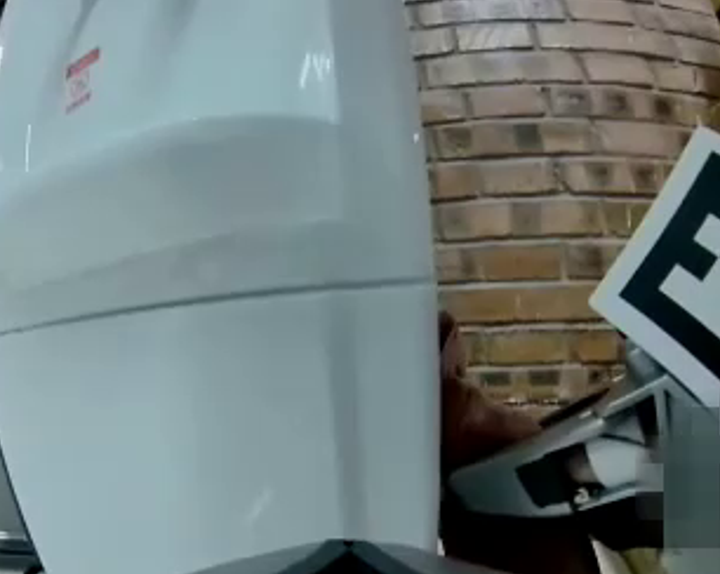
### Ranking the dispenser at 201,283 and point 443,252 by distance from the camera, which comes out farther? Answer in a sentence.
Point 443,252 is the more distant one.

### Tell me the distance between the dispenser at 201,283 and point 443,252. Tell me briefly.
About 17.3 inches.

### Which sits in front relative to the camera, point 163,443 or point 549,314? Answer in a sentence.
Point 163,443 is closer.

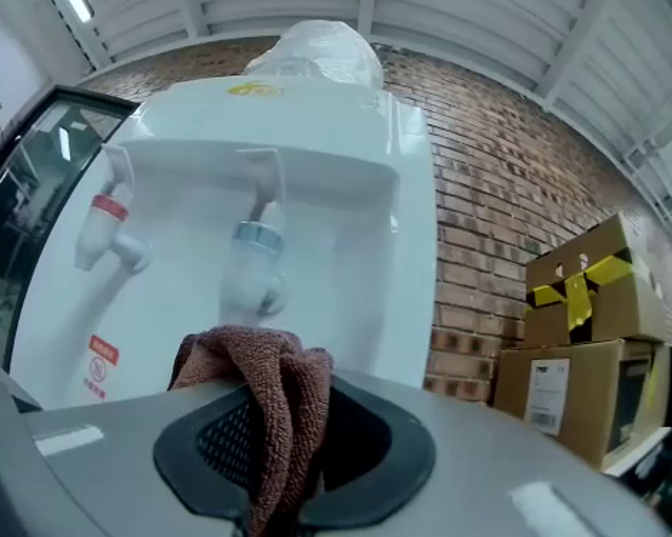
### Ranking the rust-brown terry cloth at 270,404 and point 180,240 by distance from the camera, which comes out farther? Answer in a sentence.
Point 180,240 is the more distant one.

### Tell me the distance between point 386,286 and the rust-brown terry cloth at 270,404. Tell me briefly.
About 3.0 inches.

### Which sits in front relative to the camera, point 452,357 or point 289,362? Answer in a sentence.
Point 289,362 is closer.

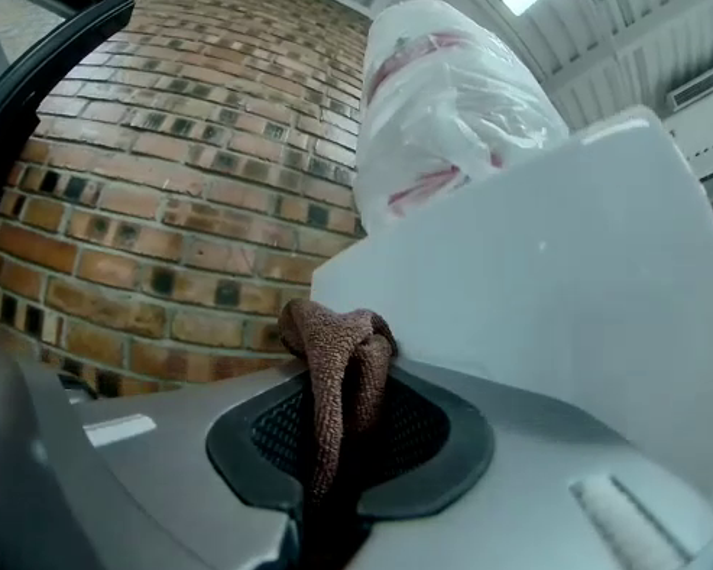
### Ranking point 190,371 and the cloth at 336,371 by distance from the camera, which comes out farther? Answer in a sentence.
Point 190,371 is the more distant one.

### Tell me the distance between point 457,164 and the cloth at 336,371. Tell me briefly.
About 5.2 inches.

### Which sits in front relative to the camera, point 466,346 or point 430,171? Answer in a sentence.
Point 466,346 is closer.

